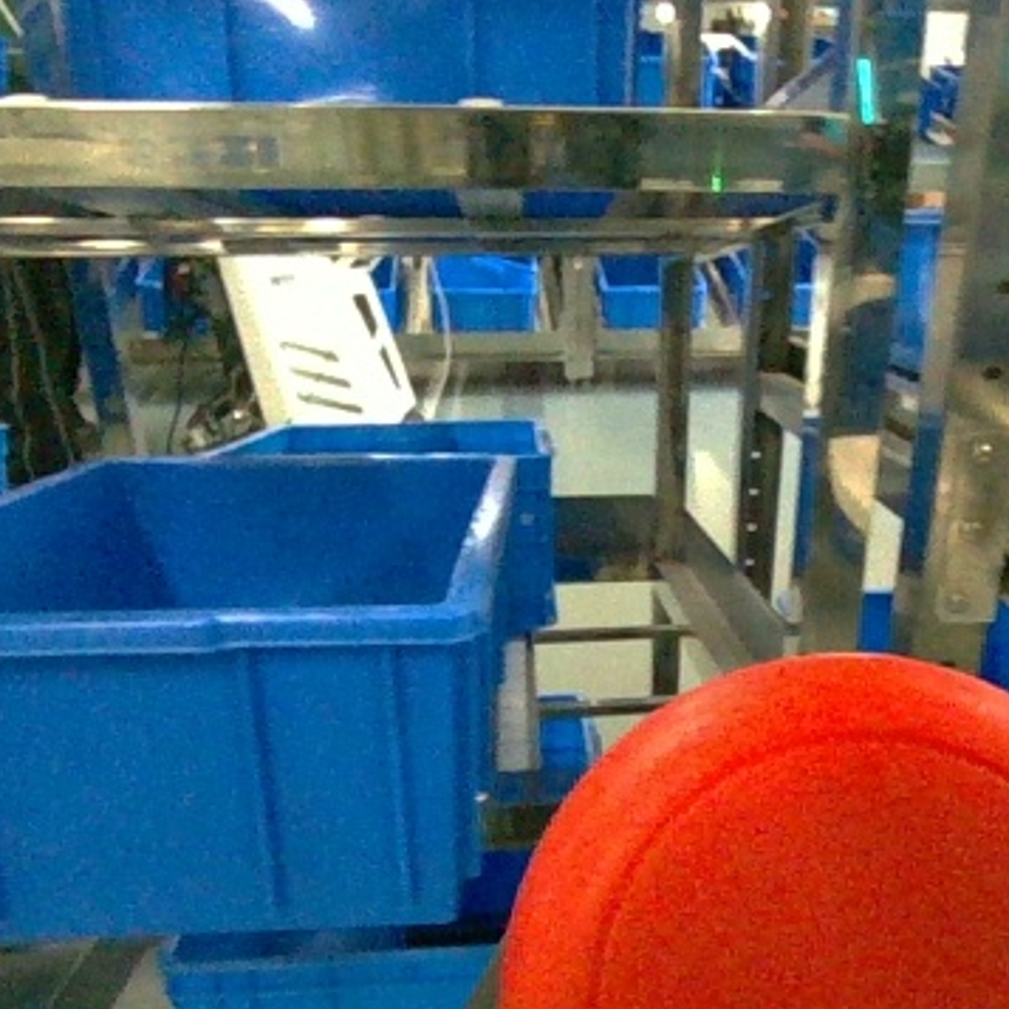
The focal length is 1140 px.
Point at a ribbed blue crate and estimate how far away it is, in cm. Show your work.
Position in the image: (272, 24)
Endpoints: (61, 17), (634, 36)
Apparent size = √((634 − 61)² + (36 − 17)²) = 573 px
True size ≈ 45.1 cm
Depth = focal length × true size ÷ apparent size = 1140 × 45.1 ÷ 573 = 89.7 cm
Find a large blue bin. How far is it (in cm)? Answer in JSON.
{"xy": [529, 566], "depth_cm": 106.7}
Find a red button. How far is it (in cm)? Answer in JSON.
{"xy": [860, 996], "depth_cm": 6.3}
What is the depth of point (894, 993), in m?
0.063
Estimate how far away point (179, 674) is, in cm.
52.4
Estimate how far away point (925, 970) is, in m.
0.063
